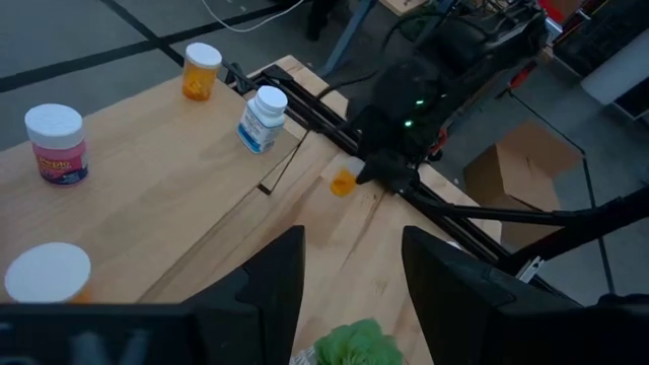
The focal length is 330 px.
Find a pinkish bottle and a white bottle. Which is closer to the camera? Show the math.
Pinkish bottle: at (53, 121), depth ≈ 27.4 cm
White bottle: at (262, 120), depth ≈ 41.7 cm
Depths: 27.4 < 41.7
Closer: pinkish bottle
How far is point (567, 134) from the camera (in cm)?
415.6
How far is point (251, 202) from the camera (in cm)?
58.7
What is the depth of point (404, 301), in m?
0.615
